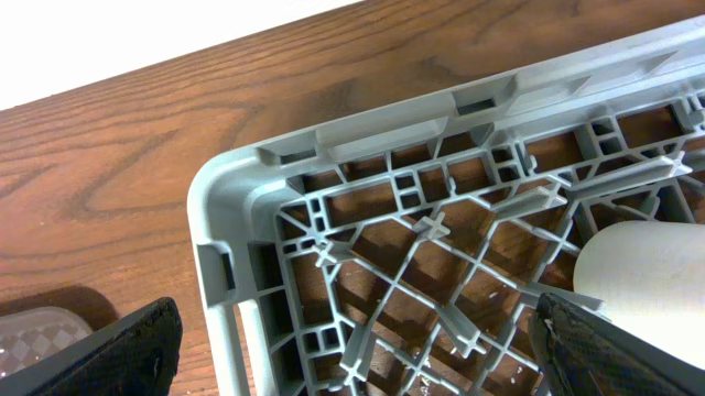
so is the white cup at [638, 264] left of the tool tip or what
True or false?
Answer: false
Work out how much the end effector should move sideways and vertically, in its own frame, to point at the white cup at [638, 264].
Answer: Right: 133 mm / down: 26 mm.
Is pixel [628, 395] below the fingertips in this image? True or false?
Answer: True.
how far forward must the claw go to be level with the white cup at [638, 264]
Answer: Roughly 65 mm.
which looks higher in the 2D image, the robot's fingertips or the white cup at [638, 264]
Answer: The white cup at [638, 264].
